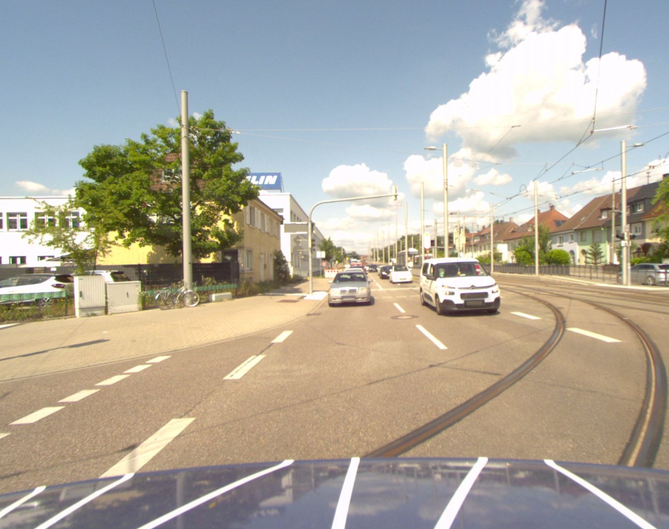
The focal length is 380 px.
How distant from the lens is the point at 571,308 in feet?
38.5

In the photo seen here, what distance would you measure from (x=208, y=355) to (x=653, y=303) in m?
14.6

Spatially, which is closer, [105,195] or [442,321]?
[442,321]

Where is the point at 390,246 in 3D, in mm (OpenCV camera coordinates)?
(10374, -3218, 68690)

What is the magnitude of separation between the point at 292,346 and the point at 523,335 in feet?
16.8

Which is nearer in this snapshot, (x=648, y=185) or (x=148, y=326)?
(x=148, y=326)

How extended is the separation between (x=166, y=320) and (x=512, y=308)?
11727 mm

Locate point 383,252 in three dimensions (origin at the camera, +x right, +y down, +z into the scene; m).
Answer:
(10.51, -2.39, 78.41)

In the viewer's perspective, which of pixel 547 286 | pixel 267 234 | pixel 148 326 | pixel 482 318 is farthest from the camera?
pixel 267 234

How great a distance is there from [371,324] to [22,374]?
7579mm

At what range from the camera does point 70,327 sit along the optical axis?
471 inches

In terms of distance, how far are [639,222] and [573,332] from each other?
1765 inches

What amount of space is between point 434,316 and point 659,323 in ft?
18.5

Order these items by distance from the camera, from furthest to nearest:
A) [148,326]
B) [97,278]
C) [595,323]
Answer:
[97,278]
[148,326]
[595,323]

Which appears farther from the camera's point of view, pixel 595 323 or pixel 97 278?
pixel 97 278

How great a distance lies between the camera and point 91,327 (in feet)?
39.2

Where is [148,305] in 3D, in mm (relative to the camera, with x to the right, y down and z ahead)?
(-7092, 1555, 14889)

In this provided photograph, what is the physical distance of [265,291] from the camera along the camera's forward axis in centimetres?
2164

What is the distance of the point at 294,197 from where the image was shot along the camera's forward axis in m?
47.7

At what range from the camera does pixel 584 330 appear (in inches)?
322

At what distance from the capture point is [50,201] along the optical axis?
152 feet

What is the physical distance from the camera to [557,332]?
8187 mm

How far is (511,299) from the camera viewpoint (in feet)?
49.4
